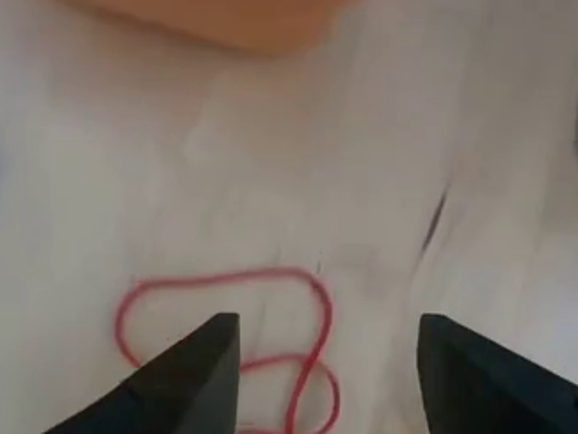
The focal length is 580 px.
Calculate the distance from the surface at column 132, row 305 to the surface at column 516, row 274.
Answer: Approximately 14.8 cm
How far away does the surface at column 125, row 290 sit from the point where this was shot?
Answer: Approximately 18.9 cm
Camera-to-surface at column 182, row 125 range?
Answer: Approximately 20.4 cm
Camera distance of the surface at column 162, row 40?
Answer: Approximately 20.7 cm
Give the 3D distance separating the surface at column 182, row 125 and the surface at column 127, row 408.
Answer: Approximately 15.0 cm
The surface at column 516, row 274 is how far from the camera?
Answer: Approximately 23.0 cm
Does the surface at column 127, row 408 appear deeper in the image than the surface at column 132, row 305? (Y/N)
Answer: N
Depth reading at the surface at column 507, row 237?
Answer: Approximately 23.2 cm
